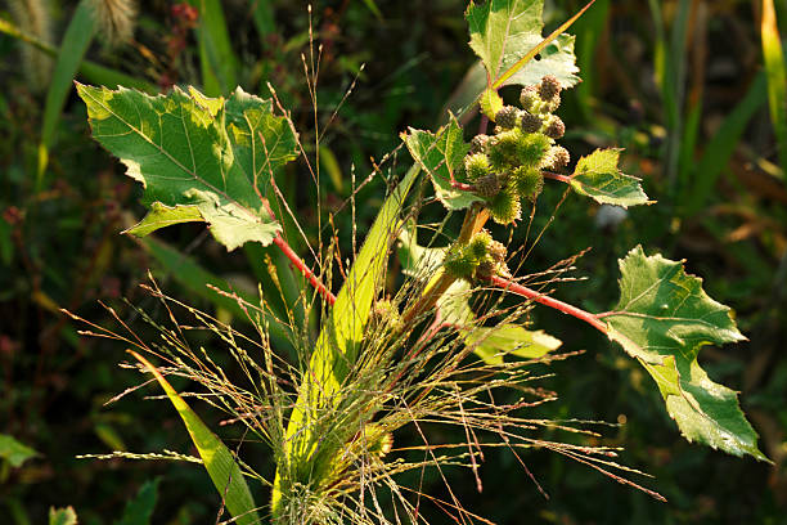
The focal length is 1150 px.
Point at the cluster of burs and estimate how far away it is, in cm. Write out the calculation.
Position in the image: (511, 171)
Edge pixels: (464, 277), (552, 76)
Size in pixels = sqrt((552 - 464)^2 + (277 - 76)^2) = 219 px
Physical size ≈ 10.4 cm
Depth = focal length * physical size / size in pixels = 1150 * 10.4 / 219 = 54.6 cm
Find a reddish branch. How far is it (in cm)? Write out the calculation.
Position in the image: (549, 303)
Edge pixels: (491, 278), (606, 326)
Size in pixels = sqrt((606 - 491)^2 + (326 - 278)^2) = 125 px
Physical size ≈ 6.1 cm
Depth = focal length * physical size / size in pixels = 1150 * 6.1 / 125 = 56.1 cm
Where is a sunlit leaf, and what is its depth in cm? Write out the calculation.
Position in the image: (196, 157)
Edge pixels: (80, 95), (278, 224)
Size in pixels = sqrt((278 - 80)^2 + (224 - 95)^2) = 236 px
Physical size ≈ 11.4 cm
Depth = focal length * physical size / size in pixels = 1150 * 11.4 / 236 = 55.6 cm
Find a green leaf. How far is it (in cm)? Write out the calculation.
Position in the image: (338, 346)
Edge pixels: (274, 516), (416, 164)
Size in pixels = sqrt((416 - 274)^2 + (516 - 164)^2) = 380 px
Physical size ≈ 19.6 cm
Depth = focal length * physical size / size in pixels = 1150 * 19.6 / 380 = 59.3 cm
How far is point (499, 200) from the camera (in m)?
0.544
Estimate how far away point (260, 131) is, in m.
0.575
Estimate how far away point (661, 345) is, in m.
0.564
